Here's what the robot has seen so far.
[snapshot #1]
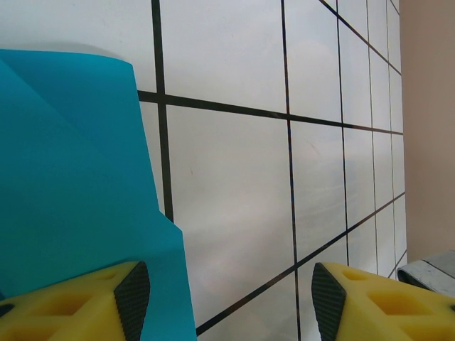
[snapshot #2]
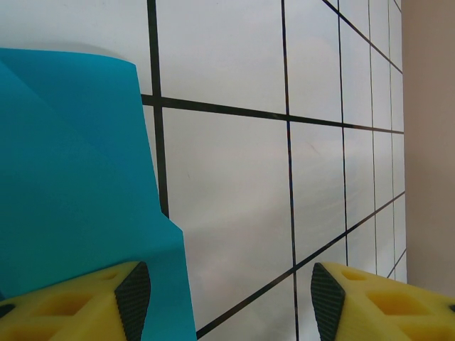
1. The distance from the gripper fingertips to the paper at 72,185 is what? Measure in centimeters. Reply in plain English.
The Euclidean distance from the gripper fingertips to the paper at 72,185 is 5.6 cm.
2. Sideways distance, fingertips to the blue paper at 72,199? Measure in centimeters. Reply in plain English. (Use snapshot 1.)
For the fingers to line up with the blue paper at 72,199, the hand should shift 4.5 cm left.
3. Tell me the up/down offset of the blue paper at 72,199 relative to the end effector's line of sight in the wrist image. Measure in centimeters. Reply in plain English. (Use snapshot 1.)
The gripper-frame vertical offset from the gripper line to the blue paper at 72,199 comes out to 3.0 cm up.
